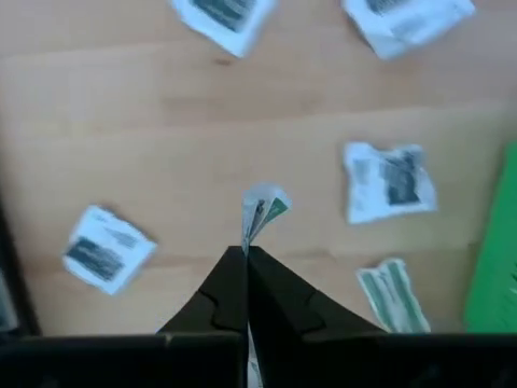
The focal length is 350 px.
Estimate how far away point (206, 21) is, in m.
0.181
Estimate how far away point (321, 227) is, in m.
0.223
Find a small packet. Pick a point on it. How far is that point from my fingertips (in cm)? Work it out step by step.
Where the fingertips would meet: at (242, 258), depth ~ 11.0 cm
Small packet: at (110, 249), depth ~ 22.9 cm
Ahead = object depth - fingertip depth = 22.9 - 11.0 = 11.9 cm
Right of the fingertips ~ -7.5 cm
Down from the fingertips ~ 1.5 cm
Distance = sqrt(ahead**2 + right**2 + down**2) = sqrt(11.9**2 + (-7.5)**2 + 1.5**2) = 14.1 cm
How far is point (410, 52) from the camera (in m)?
0.186
